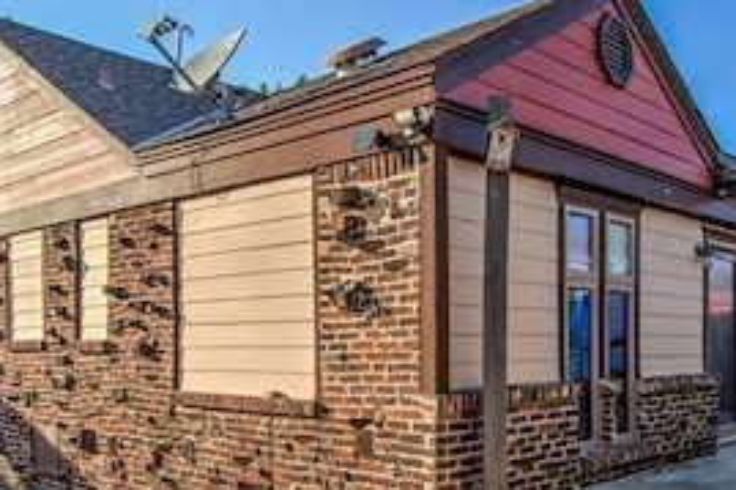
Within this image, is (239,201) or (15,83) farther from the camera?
(15,83)

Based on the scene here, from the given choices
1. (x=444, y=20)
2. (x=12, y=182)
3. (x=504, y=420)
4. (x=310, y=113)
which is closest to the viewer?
(x=504, y=420)

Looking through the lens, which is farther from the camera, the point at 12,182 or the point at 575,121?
the point at 12,182

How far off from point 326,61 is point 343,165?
2025 mm

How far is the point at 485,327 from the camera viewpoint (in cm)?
525

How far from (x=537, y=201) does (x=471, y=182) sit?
882 millimetres

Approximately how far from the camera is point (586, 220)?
6874mm

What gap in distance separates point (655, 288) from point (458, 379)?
3.02m

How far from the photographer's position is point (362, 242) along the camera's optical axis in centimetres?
584

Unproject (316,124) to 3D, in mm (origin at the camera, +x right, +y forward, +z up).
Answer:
(-369, 6301, 890)

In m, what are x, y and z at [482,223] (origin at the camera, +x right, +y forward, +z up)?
(0.85, 5.75, 0.14)

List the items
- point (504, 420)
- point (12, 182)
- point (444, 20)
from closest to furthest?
point (504, 420) < point (444, 20) < point (12, 182)

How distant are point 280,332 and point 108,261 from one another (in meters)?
2.96

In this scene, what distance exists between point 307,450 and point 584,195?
3.15 metres

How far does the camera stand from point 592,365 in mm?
6657

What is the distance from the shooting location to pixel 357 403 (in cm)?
572

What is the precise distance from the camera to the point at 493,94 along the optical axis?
5769 mm

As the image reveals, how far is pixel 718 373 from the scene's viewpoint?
8.57 metres

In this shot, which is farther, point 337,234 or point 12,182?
point 12,182

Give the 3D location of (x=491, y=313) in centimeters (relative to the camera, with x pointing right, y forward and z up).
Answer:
(84, 526, -47)

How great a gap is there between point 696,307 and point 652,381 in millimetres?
1312

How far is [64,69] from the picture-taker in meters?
10.2

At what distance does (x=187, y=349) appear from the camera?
7.53 m
